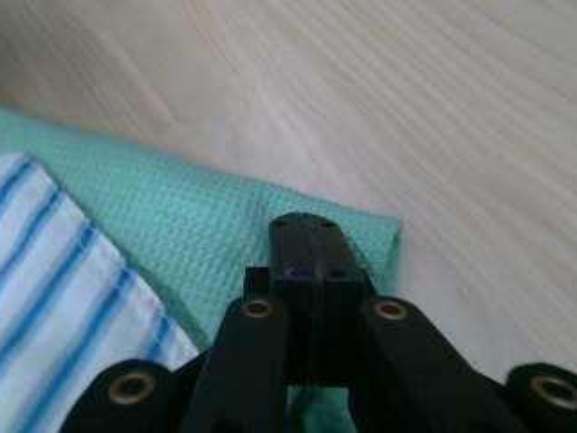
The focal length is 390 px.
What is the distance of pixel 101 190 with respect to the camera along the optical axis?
12.0 centimetres

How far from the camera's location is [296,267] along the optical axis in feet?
0.25

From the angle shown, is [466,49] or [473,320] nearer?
[473,320]

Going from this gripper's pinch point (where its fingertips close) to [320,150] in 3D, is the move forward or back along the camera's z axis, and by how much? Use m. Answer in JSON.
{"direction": "forward", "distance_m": 0.021}

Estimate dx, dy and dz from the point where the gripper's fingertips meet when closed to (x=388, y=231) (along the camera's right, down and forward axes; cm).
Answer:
(2.9, -0.2, 0.7)

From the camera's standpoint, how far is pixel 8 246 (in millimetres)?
112

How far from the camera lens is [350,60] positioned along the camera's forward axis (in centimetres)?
14.9

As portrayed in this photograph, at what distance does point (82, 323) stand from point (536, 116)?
157 mm

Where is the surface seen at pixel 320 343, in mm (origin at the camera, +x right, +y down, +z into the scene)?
(6, 24, 75)

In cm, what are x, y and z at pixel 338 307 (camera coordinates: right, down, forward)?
(0.9, 1.7, 7.4)

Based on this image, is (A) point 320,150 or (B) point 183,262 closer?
(B) point 183,262

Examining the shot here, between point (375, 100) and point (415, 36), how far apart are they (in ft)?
0.12

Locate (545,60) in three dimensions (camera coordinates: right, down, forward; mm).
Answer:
(95, -58, 151)

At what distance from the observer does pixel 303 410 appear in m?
0.08

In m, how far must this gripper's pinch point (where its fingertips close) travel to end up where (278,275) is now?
0.04

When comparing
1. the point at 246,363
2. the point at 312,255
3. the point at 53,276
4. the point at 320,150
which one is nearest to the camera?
the point at 246,363

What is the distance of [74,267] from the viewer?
0.11m

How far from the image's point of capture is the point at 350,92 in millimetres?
143

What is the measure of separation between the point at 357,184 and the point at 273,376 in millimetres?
85

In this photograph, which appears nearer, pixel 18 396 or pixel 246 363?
pixel 246 363

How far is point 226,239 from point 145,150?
52 millimetres

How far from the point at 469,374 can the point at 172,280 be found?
7.4 cm

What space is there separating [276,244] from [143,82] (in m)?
0.10

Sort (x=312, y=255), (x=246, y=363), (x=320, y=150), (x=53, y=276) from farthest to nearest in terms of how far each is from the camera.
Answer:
(x=320, y=150), (x=53, y=276), (x=312, y=255), (x=246, y=363)

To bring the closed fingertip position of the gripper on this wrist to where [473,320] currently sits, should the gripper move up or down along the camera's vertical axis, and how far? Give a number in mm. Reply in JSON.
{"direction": "down", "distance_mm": 23}

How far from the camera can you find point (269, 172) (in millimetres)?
130

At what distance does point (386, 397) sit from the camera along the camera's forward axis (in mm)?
58
